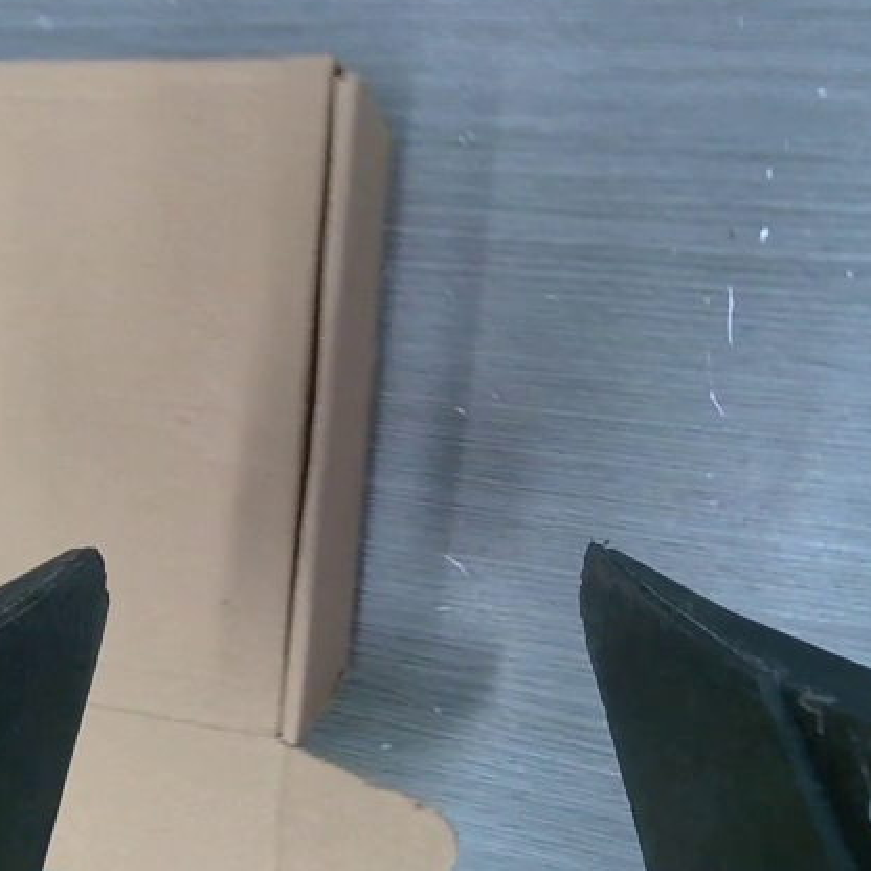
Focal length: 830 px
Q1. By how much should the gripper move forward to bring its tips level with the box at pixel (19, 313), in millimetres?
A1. About 98 millimetres along the axis.

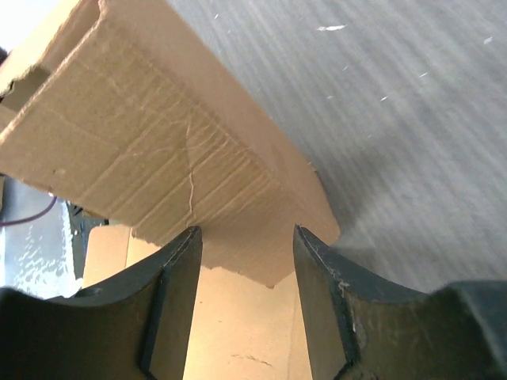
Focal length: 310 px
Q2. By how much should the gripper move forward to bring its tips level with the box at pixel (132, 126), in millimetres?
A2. About 8 millimetres along the axis.

